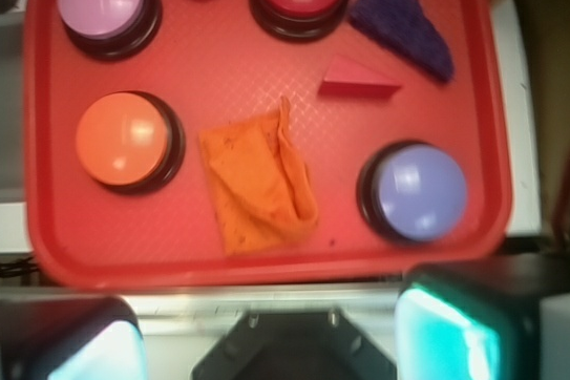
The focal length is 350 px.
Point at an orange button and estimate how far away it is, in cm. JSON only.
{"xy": [124, 133], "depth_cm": 25.9}
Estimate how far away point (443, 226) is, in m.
0.264
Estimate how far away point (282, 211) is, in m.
0.259
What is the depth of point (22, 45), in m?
0.297
